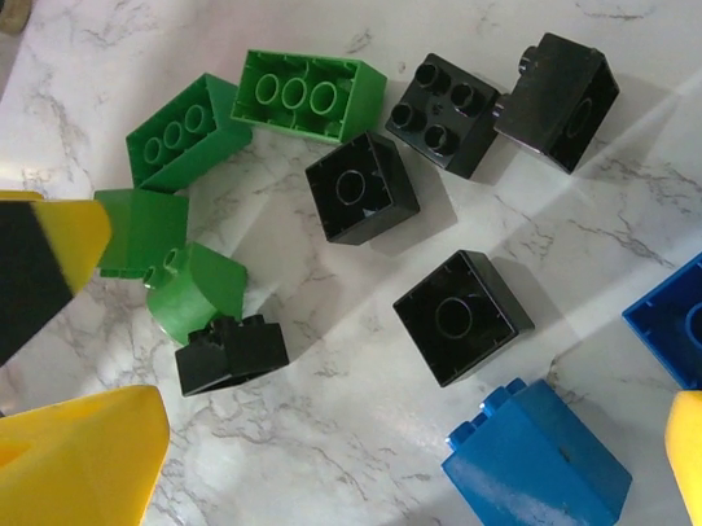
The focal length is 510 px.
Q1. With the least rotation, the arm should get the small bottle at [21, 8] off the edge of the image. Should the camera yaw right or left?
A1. Right

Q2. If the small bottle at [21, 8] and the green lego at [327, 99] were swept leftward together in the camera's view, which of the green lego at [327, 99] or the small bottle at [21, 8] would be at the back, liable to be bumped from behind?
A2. The green lego

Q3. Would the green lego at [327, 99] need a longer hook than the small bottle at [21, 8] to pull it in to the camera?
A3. No

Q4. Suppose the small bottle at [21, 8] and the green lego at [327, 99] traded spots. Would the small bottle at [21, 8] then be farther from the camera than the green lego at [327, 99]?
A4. No

